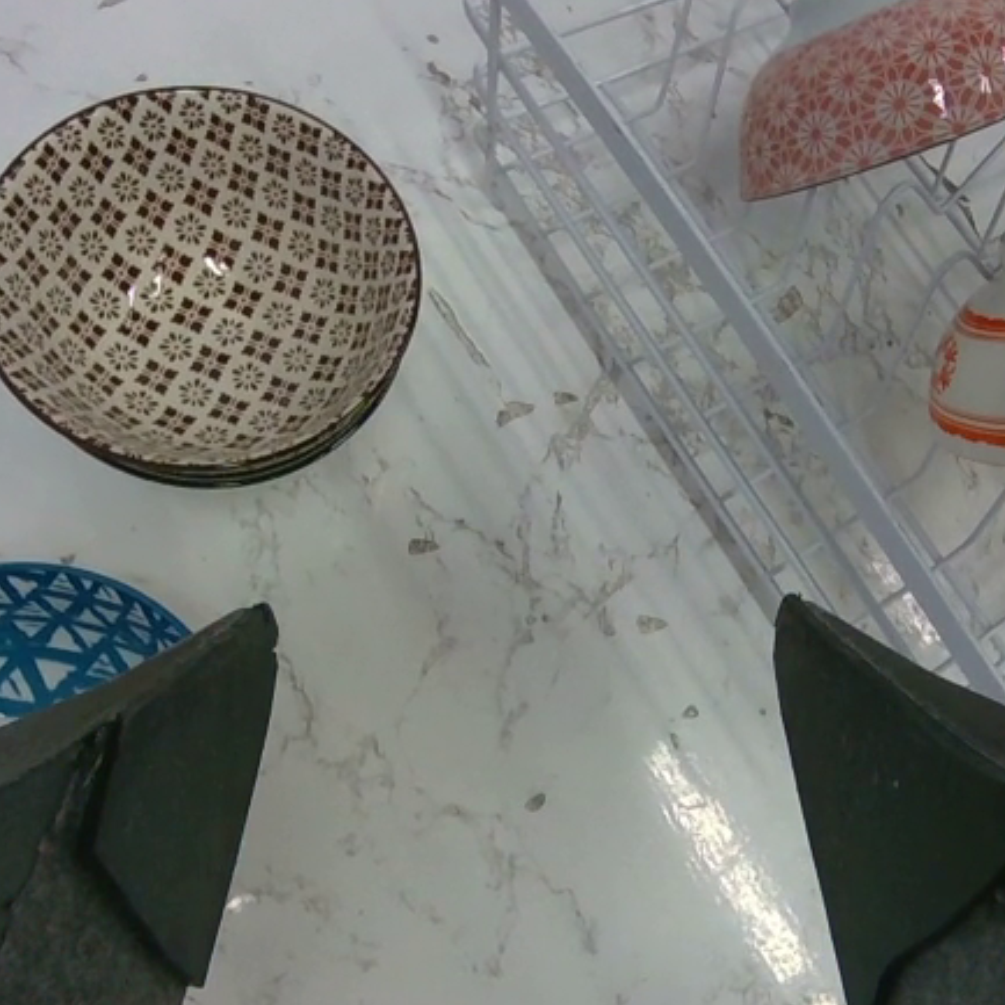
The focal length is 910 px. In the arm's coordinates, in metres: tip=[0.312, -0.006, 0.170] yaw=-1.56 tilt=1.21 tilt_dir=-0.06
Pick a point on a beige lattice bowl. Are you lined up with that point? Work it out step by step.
Beige lattice bowl: at (198, 270)
Going straight down, the gripper lands at: (447, 723)
Gap right in the image ≈ -0.088 m
Gap up in the image ≈ 0.139 m
Image right, in the arm's axes = (cos(yaw), sin(yaw)) = (cos(-1.56), sin(-1.56)) = (0.011, -1.000)
Image up, in the arm's axes = (-sin(yaw), cos(yaw)) = (1.000, 0.011)
Move = gap right · image right + gap up · image up = -0.088 · (0.011, -1.000) + 0.139 · (1.000, 0.011) = (0.138, 0.090) m
Target = tip + move = (0.312, -0.006) + (0.138, 0.090) = (0.450, 0.084) m
Length of the move = √(0.138² + 0.090²) = 0.165 m
Lined up (within 0.02 m)? 0.165 ≥ 0.02, so no
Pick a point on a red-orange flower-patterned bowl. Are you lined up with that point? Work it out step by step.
Red-orange flower-patterned bowl: at (908, 54)
Going straight down, the gripper lands at: (447, 723)
Gap right in the image ≈ 0.126 m
Gap up in the image ≈ 0.188 m
Image right, in the arm's axes = (cos(yaw), sin(yaw)) = (cos(-1.56), sin(-1.56)) = (0.011, -1.000)
Image up, in the arm's axes = (-sin(yaw), cos(yaw)) = (1.000, 0.011)
Move = gap right · image right + gap up · image up = 0.126 · (0.011, -1.000) + 0.188 · (1.000, 0.011) = (0.189, -0.124) m
Target = tip + move = (0.312, -0.006) + (0.189, -0.124) = (0.501, -0.130) m
Length of the move = √(0.189² + (-0.124)²) = 0.226 m
Lined up (within 0.02 m)? 0.226 ≥ 0.02, so no
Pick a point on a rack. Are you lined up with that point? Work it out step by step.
Rack: at (764, 333)
Going straight down, the gripper lands at: (447, 723)
Gap right in the image ≈ 0.069 m
Gap up in the image ≈ 0.086 m
Image right, in the arm's axes = (cos(yaw), sin(yaw)) = (cos(-1.56), sin(-1.56)) = (0.011, -1.000)
Image up, in the arm's axes = (-sin(yaw), cos(yaw)) = (1.000, 0.011)
Move = gap right · image right + gap up · image up = 0.069 · (0.011, -1.000) + 0.086 · (1.000, 0.011) = (0.087, -0.068) m
Target = tip + move = (0.312, -0.006) + (0.087, -0.068) = (0.399, -0.074) m
Length of the move = √(0.087² + (-0.068)²) = 0.110 m
Lined up (within 0.02 m)? 0.110 ≥ 0.02, so no
